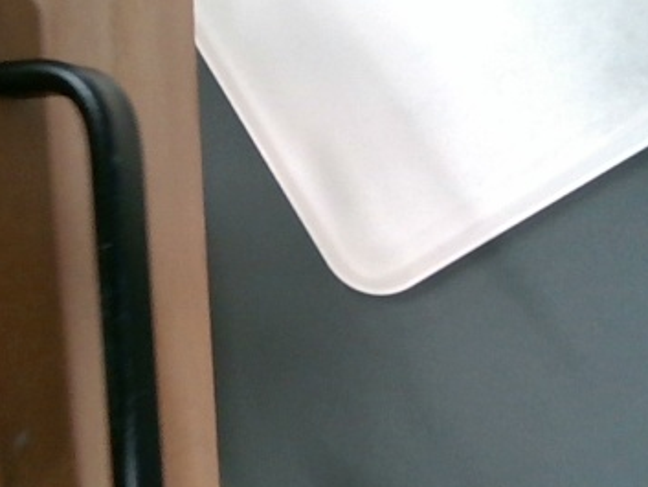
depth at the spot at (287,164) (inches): 16.4
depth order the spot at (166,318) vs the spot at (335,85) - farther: spot at (335,85)
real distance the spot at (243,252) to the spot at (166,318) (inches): 7.6
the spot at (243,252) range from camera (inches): 17.1
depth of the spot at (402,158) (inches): 15.6
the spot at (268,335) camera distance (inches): 17.1
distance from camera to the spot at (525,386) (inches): 15.3
